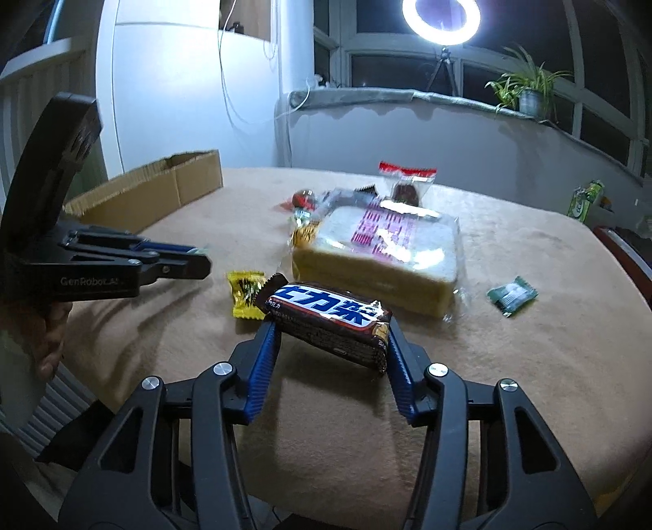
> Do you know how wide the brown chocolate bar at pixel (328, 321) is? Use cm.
2.6 cm
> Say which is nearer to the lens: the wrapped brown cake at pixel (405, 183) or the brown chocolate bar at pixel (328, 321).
the brown chocolate bar
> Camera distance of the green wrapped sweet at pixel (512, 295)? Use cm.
14.7 cm
